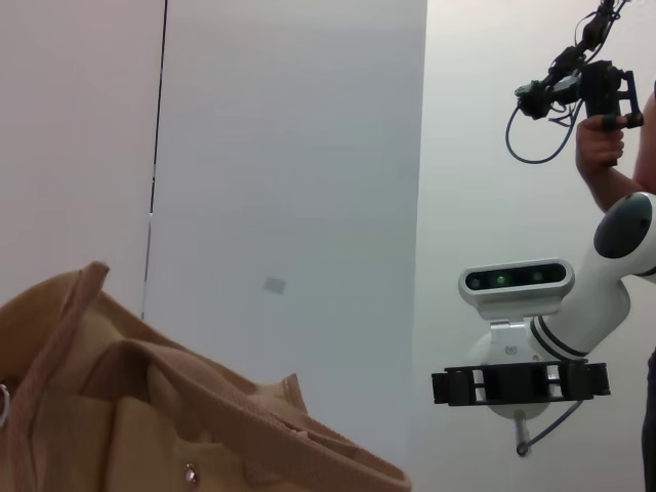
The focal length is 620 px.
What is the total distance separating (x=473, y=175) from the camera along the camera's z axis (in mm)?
1474

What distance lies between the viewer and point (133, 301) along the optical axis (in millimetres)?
927

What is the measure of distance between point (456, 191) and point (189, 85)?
730mm

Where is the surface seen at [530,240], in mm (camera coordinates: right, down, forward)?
(461, -19, 1383)

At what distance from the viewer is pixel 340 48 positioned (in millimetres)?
948

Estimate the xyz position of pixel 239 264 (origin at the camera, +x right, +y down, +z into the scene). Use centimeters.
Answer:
(-12.4, 2.4, 94.2)

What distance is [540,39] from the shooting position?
1.54 meters

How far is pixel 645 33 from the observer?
4.379ft

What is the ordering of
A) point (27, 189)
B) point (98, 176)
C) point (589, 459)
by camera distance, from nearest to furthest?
point (27, 189), point (98, 176), point (589, 459)

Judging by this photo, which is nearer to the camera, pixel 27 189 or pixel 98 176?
pixel 27 189

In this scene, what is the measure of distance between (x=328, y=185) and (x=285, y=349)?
0.827ft

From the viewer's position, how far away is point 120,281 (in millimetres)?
883

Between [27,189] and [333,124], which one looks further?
[333,124]

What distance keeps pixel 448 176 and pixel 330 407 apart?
764 millimetres

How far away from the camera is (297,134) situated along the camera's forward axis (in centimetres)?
94.8

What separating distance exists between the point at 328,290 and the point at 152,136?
0.36m

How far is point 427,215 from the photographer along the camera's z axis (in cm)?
147.0

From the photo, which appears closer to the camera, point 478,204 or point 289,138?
point 289,138

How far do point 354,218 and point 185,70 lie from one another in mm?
356

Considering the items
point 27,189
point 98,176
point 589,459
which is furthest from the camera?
point 589,459

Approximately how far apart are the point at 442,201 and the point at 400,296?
62.2 centimetres

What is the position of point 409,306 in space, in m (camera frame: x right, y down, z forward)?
(0.127, 0.084, 0.898)

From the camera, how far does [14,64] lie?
0.66 m
